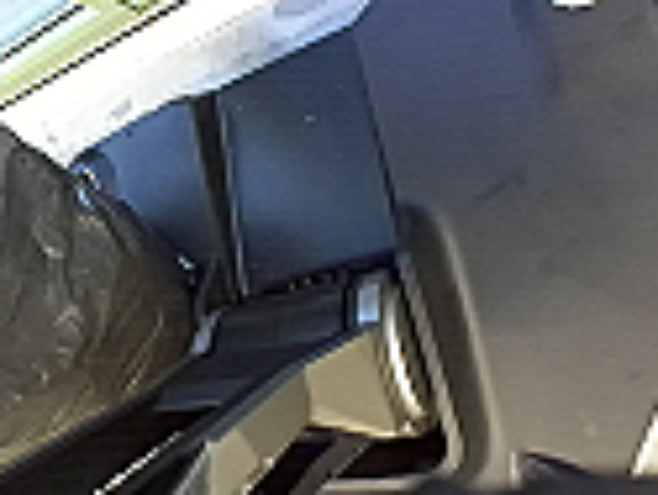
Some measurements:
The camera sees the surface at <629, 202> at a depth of 35.5 centimeters.
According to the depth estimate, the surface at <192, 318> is 44.3 centimeters from the camera.
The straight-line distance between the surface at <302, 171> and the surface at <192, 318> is 18.0 centimeters.
